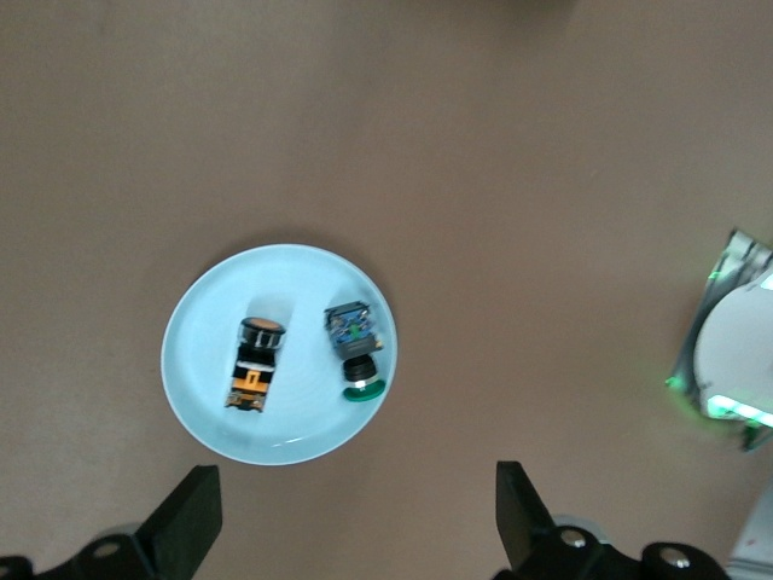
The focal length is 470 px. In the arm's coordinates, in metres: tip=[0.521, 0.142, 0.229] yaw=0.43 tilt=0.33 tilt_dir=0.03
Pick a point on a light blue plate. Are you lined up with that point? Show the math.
Light blue plate: pixel (285, 283)
Spot straight below the gripper: (292, 313)
Gap right in the image ~ -0.004 m
Gap up in the image ~ 0.025 m
Image right, in the arm's axes = (cos(yaw), sin(yaw)) = (cos(0.43), sin(0.43)) = (0.909, 0.417)
Image up, in the arm's axes = (-sin(yaw), cos(yaw)) = (-0.417, 0.909)
Move = gap right * image right + gap up * image up = -0.004 * (0.909, 0.417) + 0.025 * (-0.417, 0.909) = (-0.014, 0.021) m
Goal = tip + move = (0.521, 0.142) + (-0.014, 0.021) = (0.507, 0.163) m
Distance to move = sqrt((-0.014)**2 + 0.021**2) = 0.025 m
Lined up (within 0.02 m)? 0.025 >= 0.02, so no
